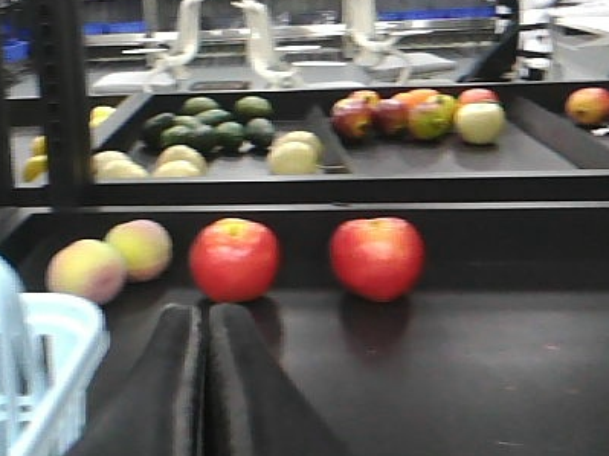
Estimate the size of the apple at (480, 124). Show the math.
Actual size ≈ 7.7 cm
Endpoints: (480, 102), (480, 144)
Size in the image = 144 - 102 = 42 px
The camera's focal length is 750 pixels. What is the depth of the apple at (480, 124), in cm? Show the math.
Distance from the camera = focal length * actual size / size in the image = 750 * 7.7 / 42 = 137.5 cm
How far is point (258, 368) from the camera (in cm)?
9.5
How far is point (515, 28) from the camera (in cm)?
236.0
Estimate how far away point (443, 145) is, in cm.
143.5
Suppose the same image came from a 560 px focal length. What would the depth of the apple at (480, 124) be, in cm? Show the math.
Distance from the camera = focal length * actual size / size in the image = 560 * 7.7 / 42 = 102.7 cm
